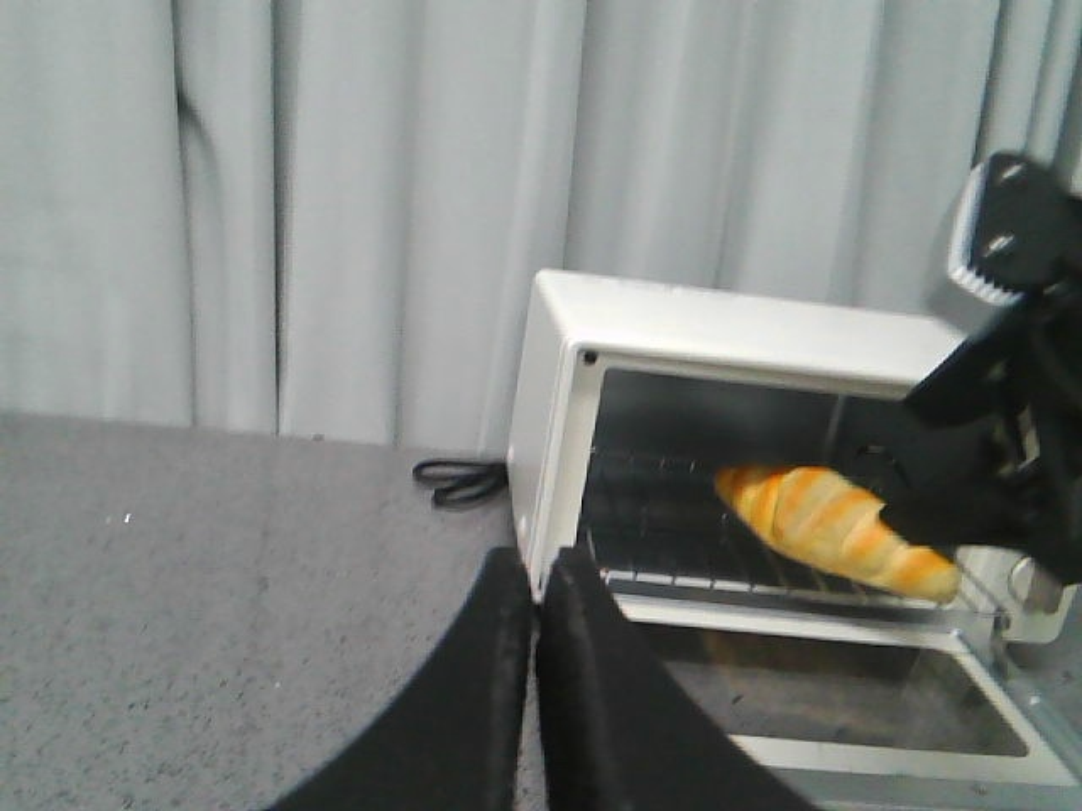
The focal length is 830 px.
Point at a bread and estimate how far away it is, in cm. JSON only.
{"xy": [814, 516], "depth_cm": 49.0}
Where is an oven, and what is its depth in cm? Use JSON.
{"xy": [881, 700], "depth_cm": 51.5}
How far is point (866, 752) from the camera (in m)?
0.420
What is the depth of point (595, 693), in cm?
7.6
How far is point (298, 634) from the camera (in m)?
0.497
